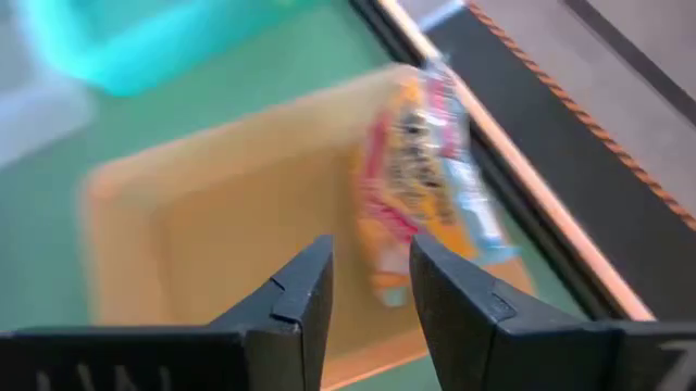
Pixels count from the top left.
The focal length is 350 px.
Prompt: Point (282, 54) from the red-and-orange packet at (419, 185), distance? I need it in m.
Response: 0.221 meters

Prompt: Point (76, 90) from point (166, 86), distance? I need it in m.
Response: 0.074 meters

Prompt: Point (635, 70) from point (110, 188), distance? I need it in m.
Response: 1.591 meters

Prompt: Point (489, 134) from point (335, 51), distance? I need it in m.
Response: 0.171 meters

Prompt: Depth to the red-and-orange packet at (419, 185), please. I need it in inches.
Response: 8.6 inches

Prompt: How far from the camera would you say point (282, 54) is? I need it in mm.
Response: 355 millimeters

